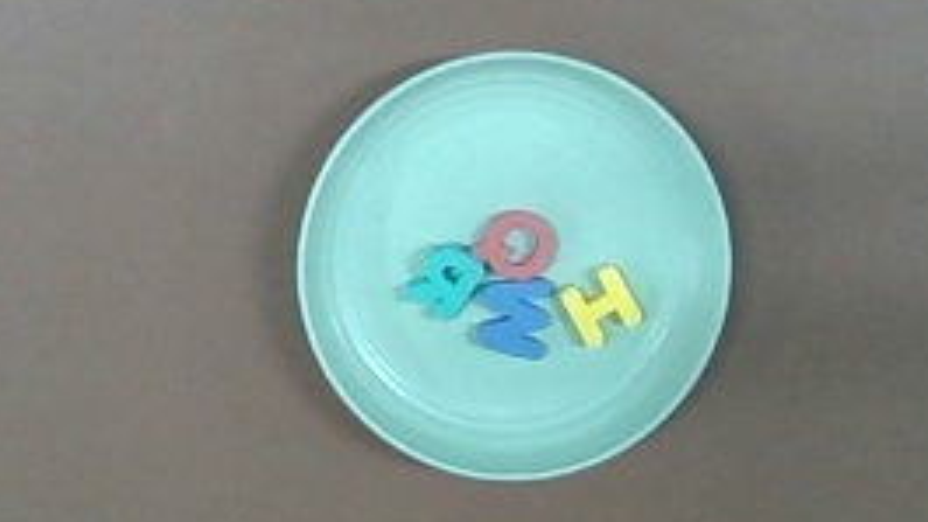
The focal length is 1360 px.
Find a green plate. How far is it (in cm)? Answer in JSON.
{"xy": [379, 197], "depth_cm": 64.0}
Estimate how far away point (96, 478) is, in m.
0.66
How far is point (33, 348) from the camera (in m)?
0.65
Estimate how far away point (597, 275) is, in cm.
64.0
